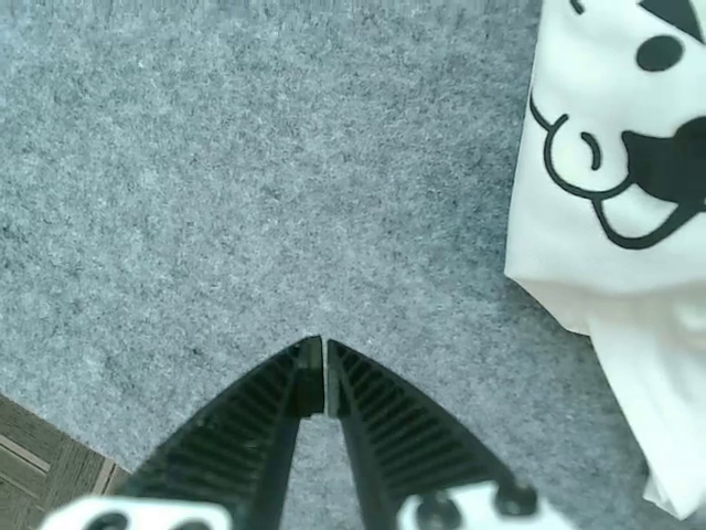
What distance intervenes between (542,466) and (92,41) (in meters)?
0.258

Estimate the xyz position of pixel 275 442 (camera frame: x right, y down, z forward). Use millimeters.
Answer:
(-14, 33, 94)

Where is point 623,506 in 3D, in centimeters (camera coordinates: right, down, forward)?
(11.0, 9.7, 20.2)

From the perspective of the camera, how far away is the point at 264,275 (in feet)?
0.704

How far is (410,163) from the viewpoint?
194mm

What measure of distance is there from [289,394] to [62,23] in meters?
0.199

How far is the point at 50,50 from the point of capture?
8.48 inches

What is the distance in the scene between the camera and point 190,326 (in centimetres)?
22.6

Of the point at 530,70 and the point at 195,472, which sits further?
the point at 530,70

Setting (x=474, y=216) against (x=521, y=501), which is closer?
(x=521, y=501)

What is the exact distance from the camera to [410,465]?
8.7 cm

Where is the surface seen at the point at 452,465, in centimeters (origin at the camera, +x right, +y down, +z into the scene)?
(1.8, 3.4, 8.6)

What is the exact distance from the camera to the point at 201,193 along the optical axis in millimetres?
213

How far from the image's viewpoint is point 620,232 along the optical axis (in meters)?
0.143

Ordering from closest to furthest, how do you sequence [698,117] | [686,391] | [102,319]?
[698,117]
[686,391]
[102,319]

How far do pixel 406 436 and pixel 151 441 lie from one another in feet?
0.623

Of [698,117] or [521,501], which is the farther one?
[698,117]

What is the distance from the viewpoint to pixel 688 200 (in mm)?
133

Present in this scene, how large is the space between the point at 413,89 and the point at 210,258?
11.0 cm

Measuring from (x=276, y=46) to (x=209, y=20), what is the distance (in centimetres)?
3.0

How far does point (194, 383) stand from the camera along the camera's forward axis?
0.231 metres

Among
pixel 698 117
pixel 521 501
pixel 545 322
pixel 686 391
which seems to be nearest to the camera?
pixel 521 501

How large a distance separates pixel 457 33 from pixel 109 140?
15.1 cm
